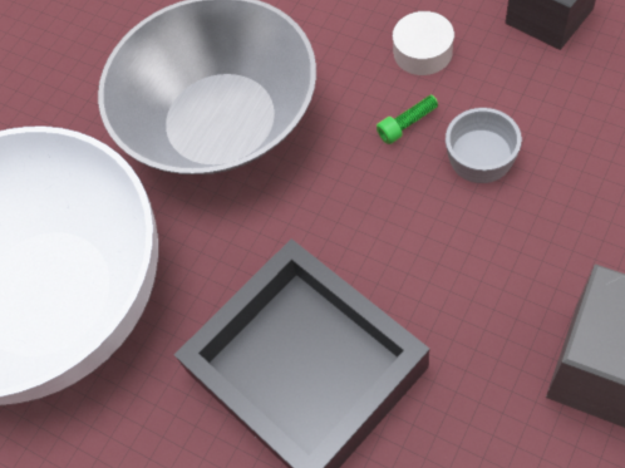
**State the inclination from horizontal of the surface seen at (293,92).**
54 deg.

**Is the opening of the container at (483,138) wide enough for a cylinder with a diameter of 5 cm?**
No.

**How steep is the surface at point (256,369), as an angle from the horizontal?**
0 deg.

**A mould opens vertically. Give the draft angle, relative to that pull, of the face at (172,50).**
36 deg.

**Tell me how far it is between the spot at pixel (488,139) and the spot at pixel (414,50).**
6 cm.

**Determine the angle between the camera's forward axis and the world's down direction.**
28 deg.

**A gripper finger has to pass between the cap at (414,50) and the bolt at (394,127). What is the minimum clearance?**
2 cm.

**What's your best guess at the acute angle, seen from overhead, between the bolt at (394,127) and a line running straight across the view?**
35 deg.

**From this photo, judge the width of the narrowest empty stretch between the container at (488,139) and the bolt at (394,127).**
2 cm.

